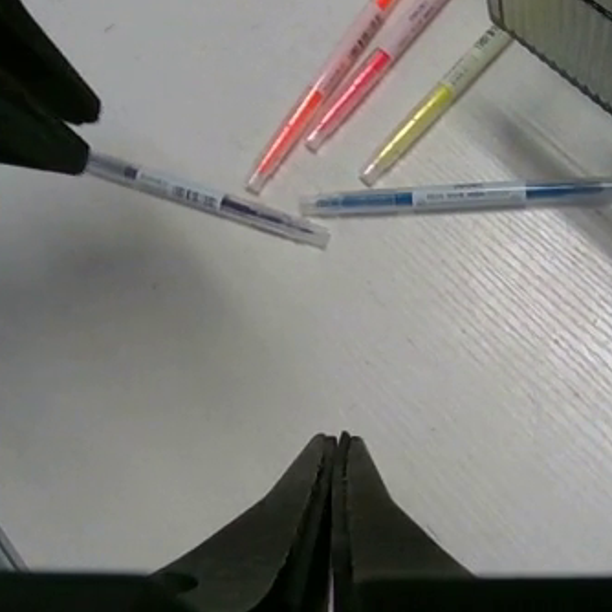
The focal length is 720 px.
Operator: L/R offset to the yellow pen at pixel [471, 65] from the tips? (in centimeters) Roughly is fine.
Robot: 5 cm right
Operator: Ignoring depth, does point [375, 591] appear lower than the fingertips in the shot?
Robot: yes
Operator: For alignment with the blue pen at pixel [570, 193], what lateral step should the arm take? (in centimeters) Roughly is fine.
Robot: 9 cm right
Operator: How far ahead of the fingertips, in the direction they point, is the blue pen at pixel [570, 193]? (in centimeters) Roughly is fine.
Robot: 17 cm
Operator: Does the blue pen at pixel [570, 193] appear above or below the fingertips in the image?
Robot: above
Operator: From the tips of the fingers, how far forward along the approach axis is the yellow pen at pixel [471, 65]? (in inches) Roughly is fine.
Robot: 9 in
